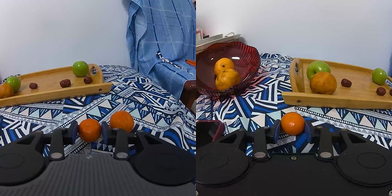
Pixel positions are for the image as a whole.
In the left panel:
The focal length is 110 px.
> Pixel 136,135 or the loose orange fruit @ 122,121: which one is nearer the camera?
Pixel 136,135
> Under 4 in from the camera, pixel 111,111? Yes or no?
No
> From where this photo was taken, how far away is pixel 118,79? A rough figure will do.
38 cm
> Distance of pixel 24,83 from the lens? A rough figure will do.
37 cm
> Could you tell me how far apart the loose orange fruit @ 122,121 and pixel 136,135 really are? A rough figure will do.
7 cm
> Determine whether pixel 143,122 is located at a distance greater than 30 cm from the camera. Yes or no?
No
